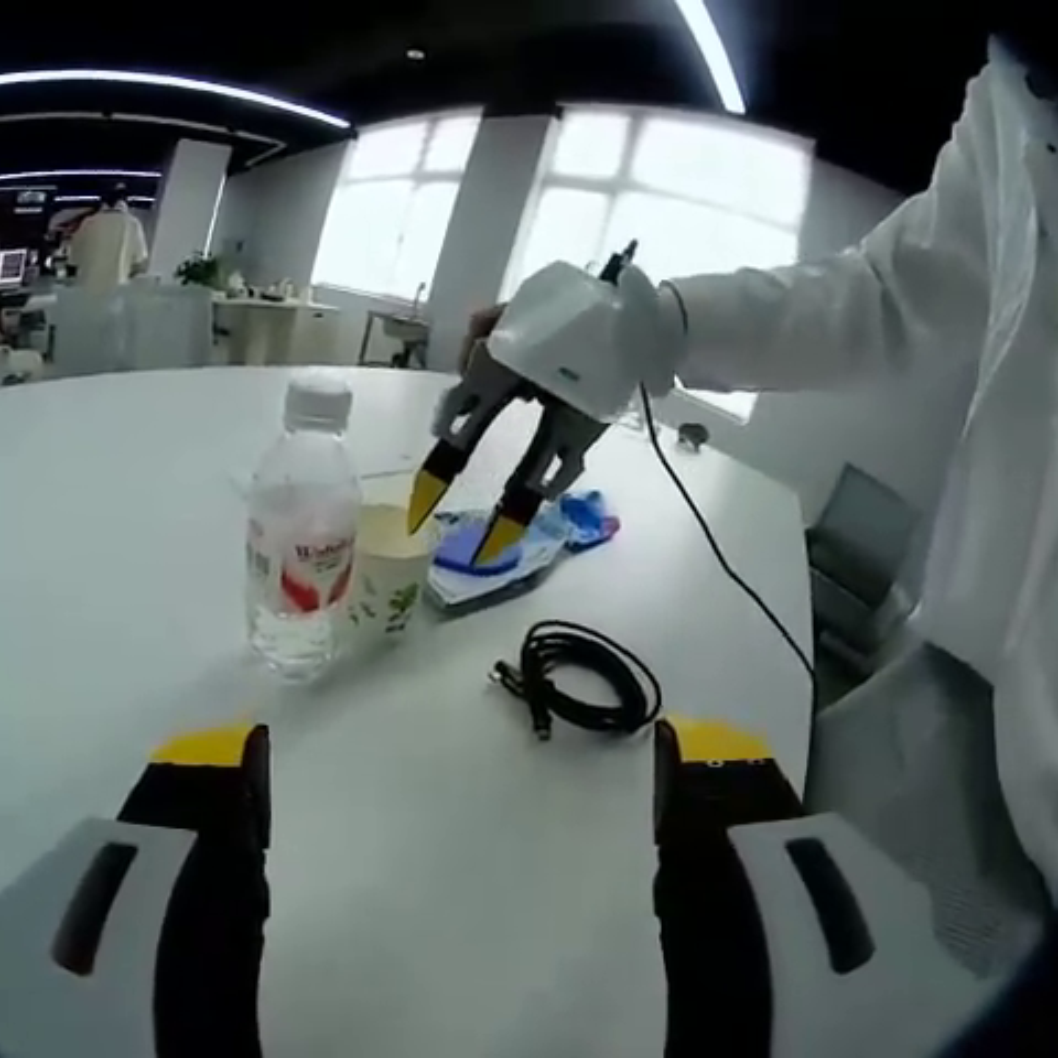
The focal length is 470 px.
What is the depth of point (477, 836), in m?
0.201
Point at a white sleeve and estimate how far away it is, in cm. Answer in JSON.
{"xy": [761, 336], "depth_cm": 23.2}
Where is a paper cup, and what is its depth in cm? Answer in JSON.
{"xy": [393, 560], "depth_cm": 27.3}
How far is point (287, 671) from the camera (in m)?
0.256
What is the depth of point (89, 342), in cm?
75.3
